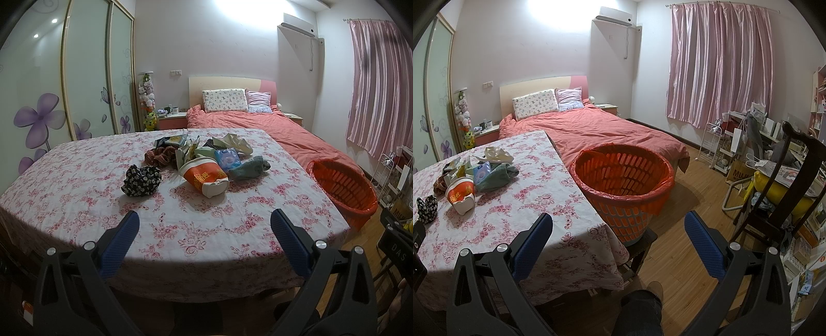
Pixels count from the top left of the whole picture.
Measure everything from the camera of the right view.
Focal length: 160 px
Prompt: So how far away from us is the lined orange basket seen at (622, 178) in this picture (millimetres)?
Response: approx. 584 mm

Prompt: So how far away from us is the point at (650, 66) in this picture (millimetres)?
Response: approx. 2621 mm

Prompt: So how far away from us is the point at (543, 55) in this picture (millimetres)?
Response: approx. 1829 mm

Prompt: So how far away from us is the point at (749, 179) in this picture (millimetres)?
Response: approx. 1365 mm

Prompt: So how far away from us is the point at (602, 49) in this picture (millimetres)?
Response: approx. 2334 mm

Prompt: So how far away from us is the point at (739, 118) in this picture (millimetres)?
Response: approx. 1473 mm

